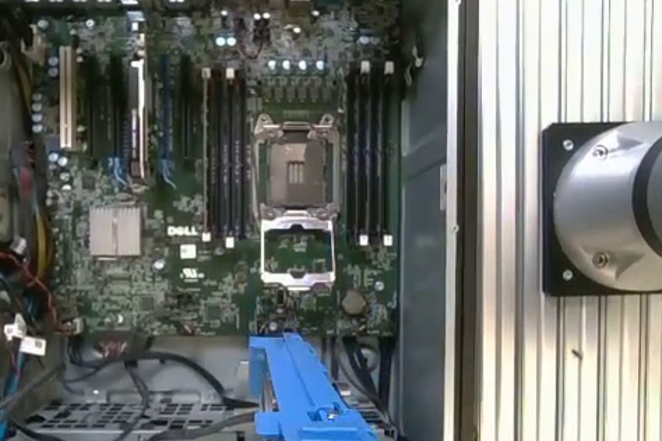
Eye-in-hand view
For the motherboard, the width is 309 millimetres.
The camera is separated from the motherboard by 484 millimetres.
